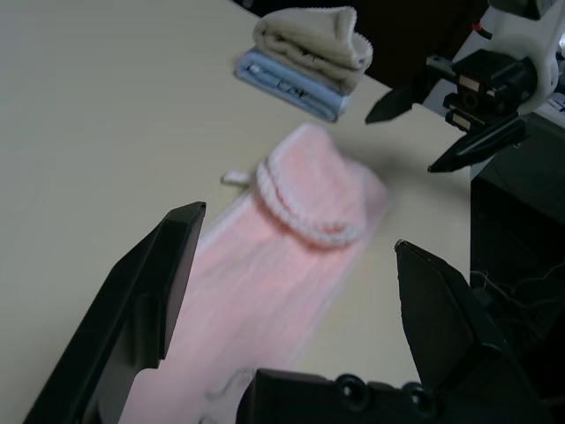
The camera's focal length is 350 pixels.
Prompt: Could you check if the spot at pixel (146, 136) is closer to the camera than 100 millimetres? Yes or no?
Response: no

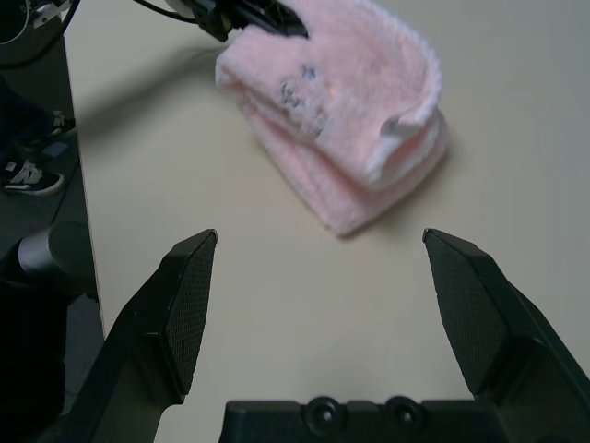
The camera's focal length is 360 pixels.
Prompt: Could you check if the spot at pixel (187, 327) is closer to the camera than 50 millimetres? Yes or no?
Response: no

